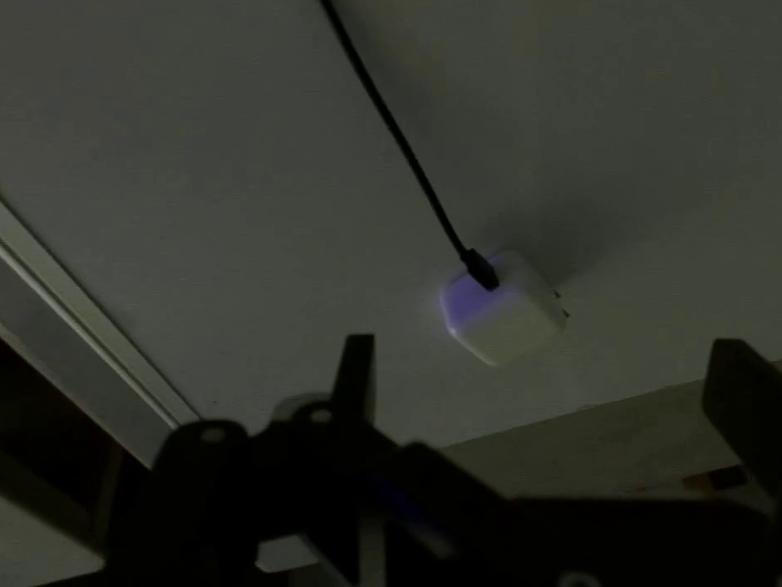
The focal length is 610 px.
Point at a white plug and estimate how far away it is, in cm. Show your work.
Location: (504, 319)
Endpoints: (456, 339), (545, 282)
Size in pixels = sqrt((545 - 456)^2 + (339 - 282)^2) = 106 px
Physical size ≈ 5.1 cm
Depth = focal length * physical size / size in pixels = 610 * 5.1 / 106 = 29.3 cm
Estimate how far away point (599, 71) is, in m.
0.228
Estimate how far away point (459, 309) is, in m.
0.282
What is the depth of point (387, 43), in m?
0.207
